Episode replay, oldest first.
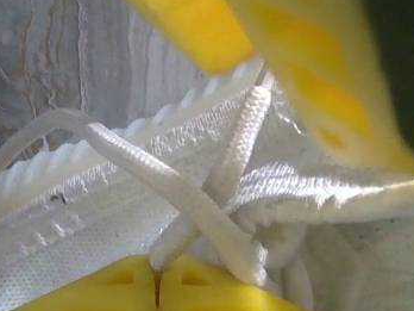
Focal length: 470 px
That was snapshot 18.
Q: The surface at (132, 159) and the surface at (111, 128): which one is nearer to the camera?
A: the surface at (132, 159)
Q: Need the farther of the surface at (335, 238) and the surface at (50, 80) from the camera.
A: the surface at (50, 80)
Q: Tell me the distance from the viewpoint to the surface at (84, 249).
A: 12.4 cm
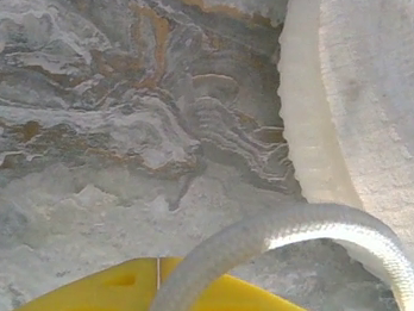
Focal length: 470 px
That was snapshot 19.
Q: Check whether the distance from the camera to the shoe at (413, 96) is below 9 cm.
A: no
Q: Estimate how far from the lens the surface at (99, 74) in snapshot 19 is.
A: 13.6 cm
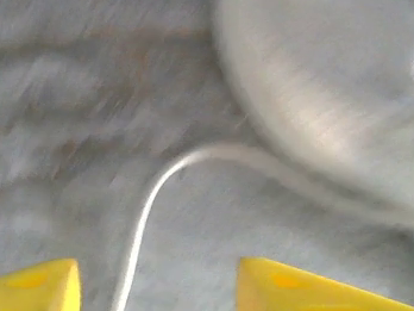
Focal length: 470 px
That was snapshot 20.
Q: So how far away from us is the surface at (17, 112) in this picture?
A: 19.2 cm
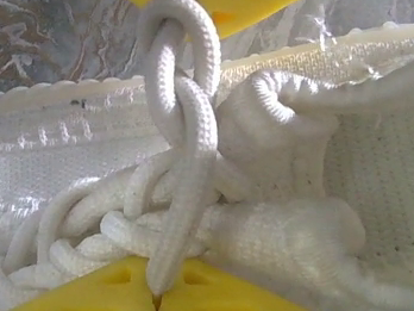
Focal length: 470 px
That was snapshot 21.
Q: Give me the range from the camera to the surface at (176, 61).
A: 7.9 cm
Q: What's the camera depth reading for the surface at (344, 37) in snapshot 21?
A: 11.5 cm
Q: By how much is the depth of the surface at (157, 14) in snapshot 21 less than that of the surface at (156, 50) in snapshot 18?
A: 6.3 cm
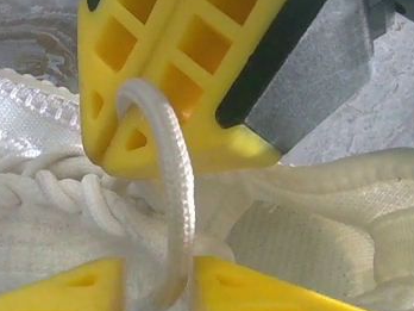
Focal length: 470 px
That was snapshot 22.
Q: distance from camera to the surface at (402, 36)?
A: 28.8 cm
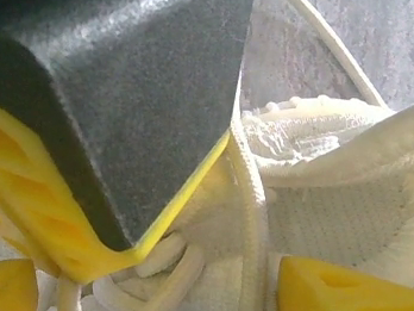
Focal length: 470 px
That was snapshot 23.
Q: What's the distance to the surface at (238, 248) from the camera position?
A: 11.0 cm
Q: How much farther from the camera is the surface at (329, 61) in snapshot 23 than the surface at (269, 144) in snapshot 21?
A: 11.7 cm
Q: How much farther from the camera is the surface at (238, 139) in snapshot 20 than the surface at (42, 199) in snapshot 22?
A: 8.7 cm
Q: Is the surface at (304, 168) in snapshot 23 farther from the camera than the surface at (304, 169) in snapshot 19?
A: no
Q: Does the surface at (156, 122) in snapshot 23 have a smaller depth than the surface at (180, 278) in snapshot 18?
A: yes
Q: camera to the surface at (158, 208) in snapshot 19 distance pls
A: 15.1 cm
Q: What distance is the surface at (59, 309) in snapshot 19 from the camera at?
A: 7.1 cm
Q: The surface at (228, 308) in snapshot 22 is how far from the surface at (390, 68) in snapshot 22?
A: 23.5 cm
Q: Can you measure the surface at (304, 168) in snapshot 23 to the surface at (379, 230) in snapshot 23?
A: 2.4 cm
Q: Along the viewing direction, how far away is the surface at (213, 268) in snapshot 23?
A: 11.0 cm
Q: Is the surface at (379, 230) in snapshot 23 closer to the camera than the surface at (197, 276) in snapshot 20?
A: yes
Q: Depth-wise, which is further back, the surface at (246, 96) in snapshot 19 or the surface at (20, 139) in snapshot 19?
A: the surface at (246, 96) in snapshot 19
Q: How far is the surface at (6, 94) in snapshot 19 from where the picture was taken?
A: 12.8 cm
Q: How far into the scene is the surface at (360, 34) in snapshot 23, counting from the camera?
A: 20.1 cm
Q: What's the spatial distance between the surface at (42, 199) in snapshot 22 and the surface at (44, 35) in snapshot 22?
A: 11.0 cm
